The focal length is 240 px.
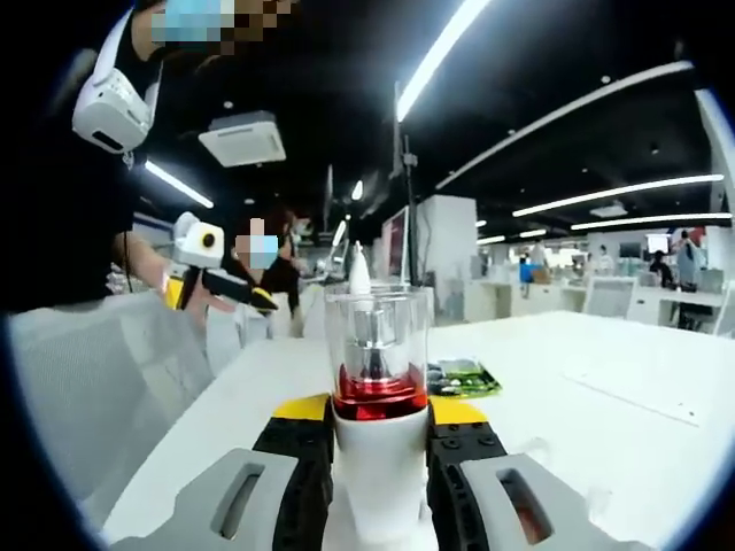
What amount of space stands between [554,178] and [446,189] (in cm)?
229.4

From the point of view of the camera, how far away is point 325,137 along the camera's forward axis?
110.77 inches

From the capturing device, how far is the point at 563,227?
4674 mm

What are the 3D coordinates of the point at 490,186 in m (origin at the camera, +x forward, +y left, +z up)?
(4.328, -2.223, 2.062)

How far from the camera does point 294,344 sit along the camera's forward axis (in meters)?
0.573

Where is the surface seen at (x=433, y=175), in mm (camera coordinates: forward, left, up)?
(4124, -952, 2089)

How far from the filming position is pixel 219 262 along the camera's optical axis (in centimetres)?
31.6

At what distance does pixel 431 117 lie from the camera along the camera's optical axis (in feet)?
7.982

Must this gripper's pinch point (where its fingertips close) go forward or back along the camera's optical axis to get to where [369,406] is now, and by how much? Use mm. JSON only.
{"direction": "back", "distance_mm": 47}

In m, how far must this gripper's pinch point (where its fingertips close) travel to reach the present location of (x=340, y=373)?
0.054

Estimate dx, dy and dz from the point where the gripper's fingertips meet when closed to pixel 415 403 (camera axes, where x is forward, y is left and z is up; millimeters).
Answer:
(-44, -1, 11)

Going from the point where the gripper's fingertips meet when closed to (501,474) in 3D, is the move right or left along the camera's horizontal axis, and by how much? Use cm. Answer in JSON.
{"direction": "right", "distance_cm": 2.2}

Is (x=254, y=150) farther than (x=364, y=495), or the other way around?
(x=254, y=150)

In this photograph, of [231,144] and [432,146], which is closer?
[231,144]

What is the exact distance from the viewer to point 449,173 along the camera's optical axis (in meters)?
4.004

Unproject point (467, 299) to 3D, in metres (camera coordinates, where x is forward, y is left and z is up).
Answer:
(3.756, -1.380, -0.194)

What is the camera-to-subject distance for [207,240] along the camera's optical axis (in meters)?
0.286

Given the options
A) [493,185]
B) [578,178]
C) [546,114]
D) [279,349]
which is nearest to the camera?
[279,349]

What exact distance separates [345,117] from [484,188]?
3.311m

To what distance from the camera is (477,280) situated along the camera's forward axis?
3716mm

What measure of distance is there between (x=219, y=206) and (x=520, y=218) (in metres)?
7.345

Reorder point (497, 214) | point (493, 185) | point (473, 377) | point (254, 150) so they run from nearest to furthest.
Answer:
point (473, 377) → point (254, 150) → point (493, 185) → point (497, 214)

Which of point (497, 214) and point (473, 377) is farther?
point (497, 214)

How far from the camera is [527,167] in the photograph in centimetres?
326.2

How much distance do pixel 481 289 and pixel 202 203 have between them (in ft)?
19.518

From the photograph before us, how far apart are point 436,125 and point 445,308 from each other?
314.9 centimetres

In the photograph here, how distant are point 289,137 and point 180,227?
3.275 meters
